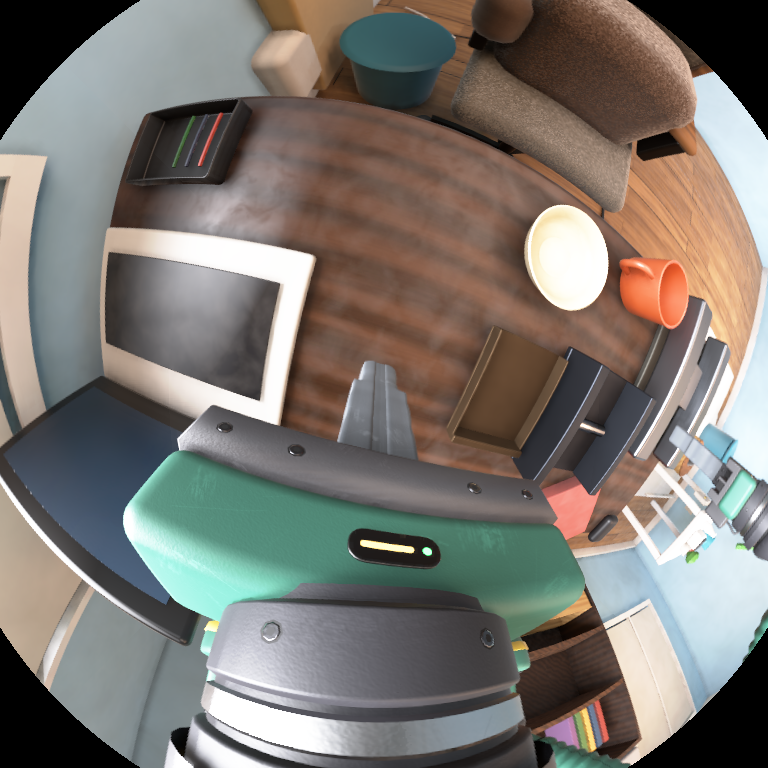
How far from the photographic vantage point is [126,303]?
0.28 metres

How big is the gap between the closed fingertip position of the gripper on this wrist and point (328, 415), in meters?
0.21

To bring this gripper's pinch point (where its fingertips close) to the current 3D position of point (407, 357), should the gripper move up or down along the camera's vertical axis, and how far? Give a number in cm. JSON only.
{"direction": "up", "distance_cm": 3.0}

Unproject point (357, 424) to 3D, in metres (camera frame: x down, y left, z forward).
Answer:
(0.016, 0.010, 0.105)

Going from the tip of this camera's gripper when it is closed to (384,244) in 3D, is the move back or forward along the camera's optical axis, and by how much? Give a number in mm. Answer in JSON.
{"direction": "forward", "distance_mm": 104}

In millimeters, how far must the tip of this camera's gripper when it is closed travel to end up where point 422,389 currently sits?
187

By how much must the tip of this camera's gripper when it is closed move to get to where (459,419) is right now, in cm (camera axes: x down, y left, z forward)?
(5.0, -10.4, 16.1)

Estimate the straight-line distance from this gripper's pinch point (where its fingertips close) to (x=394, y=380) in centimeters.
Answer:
2.7

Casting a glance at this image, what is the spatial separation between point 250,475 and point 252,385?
316 mm

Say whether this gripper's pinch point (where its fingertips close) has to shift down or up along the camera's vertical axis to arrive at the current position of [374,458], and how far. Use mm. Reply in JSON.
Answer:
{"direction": "down", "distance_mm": 24}

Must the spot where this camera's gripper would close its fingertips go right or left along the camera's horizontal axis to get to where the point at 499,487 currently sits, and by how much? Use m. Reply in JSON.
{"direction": "right", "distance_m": 0.041}

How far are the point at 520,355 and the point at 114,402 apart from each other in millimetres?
626

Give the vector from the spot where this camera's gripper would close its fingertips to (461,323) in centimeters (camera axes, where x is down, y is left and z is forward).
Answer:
(-7.2, -10.2, 14.2)

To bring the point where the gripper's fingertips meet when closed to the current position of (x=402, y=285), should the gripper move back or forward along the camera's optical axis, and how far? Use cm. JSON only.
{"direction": "forward", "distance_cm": 12.3}

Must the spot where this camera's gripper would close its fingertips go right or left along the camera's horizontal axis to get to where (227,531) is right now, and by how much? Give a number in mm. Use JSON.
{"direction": "left", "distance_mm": 22}

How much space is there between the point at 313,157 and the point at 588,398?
449mm

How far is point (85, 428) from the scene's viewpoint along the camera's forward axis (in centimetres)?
22.0

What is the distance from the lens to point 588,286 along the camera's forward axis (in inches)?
10.81

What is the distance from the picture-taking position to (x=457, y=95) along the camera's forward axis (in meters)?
0.34

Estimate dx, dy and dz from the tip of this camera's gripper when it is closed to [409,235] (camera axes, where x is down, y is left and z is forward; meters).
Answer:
(-0.169, -0.035, 0.099)
